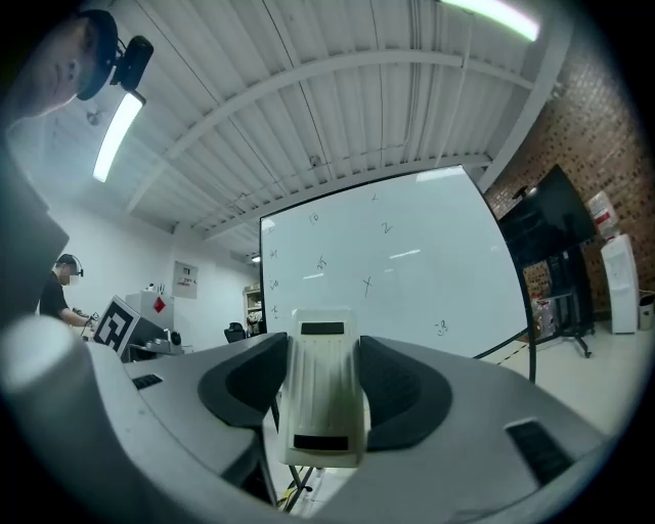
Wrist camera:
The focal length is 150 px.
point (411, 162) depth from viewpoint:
1.9 meters
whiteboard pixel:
(394, 271)
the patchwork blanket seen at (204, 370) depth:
patchwork blanket not found
